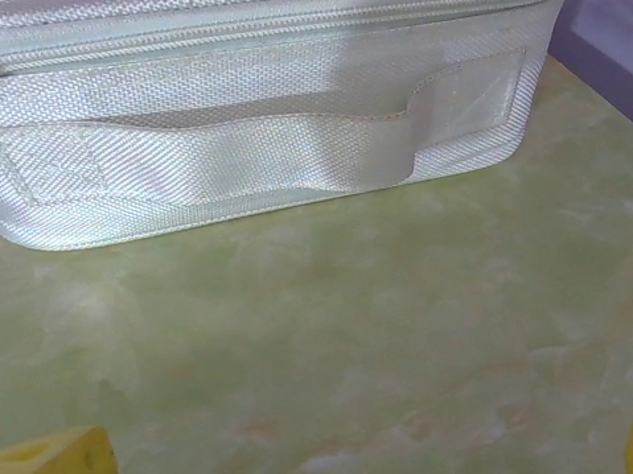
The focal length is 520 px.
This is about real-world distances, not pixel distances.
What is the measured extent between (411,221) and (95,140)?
0.125 metres

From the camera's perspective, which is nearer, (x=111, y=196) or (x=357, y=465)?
(x=357, y=465)

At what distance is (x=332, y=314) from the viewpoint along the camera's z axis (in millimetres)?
190

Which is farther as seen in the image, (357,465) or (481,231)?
(481,231)

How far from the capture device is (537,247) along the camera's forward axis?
20.8cm

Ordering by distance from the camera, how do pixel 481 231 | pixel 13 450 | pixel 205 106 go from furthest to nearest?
pixel 481 231, pixel 205 106, pixel 13 450

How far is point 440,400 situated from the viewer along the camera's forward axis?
0.165 m

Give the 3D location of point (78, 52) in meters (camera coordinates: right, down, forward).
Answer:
(-0.068, -0.053, 0.153)

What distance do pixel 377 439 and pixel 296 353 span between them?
4.1cm

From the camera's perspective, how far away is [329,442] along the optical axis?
0.518ft

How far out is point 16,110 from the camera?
162 mm

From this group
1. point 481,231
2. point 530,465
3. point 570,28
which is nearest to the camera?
point 530,465

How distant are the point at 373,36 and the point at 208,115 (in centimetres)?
6.1

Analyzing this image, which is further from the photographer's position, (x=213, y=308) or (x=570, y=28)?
(x=570, y=28)

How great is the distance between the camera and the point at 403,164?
195 mm

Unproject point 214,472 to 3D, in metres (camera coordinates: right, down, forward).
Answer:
(-0.030, 0.070, 0.154)

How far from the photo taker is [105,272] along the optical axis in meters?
0.210

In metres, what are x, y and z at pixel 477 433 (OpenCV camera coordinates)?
(0.051, 0.062, 0.157)

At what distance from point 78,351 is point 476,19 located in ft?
0.597

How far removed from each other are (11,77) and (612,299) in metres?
0.215

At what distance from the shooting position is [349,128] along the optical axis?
0.568 feet

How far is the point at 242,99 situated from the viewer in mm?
175

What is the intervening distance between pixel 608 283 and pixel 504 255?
4.2 centimetres
